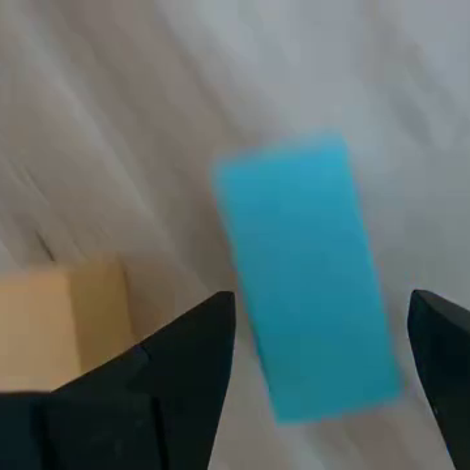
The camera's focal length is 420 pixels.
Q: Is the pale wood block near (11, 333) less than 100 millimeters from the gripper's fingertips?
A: Yes
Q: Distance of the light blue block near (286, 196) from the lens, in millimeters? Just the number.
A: 93
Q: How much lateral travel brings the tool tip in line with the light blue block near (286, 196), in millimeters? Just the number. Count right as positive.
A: -10
